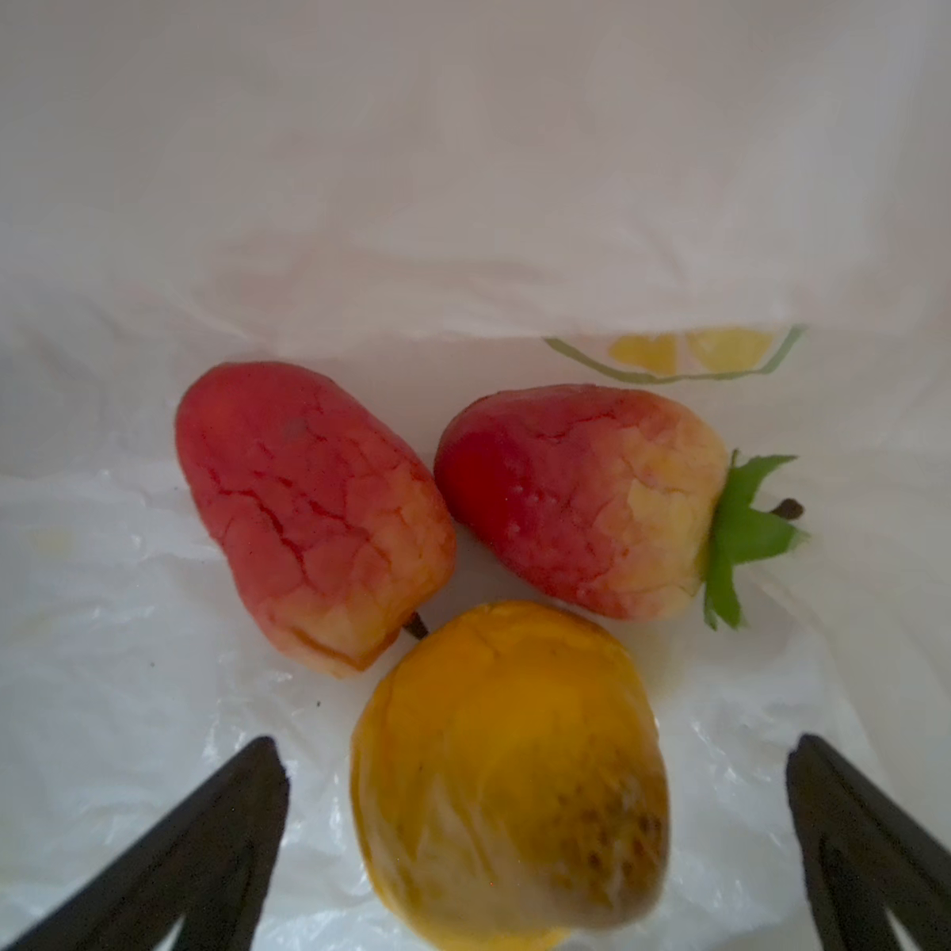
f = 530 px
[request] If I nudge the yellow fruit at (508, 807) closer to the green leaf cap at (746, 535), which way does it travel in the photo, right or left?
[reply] right
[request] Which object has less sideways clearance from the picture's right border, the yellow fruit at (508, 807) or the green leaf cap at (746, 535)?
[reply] the green leaf cap
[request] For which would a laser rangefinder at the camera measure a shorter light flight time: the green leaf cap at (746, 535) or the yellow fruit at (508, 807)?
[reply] the yellow fruit
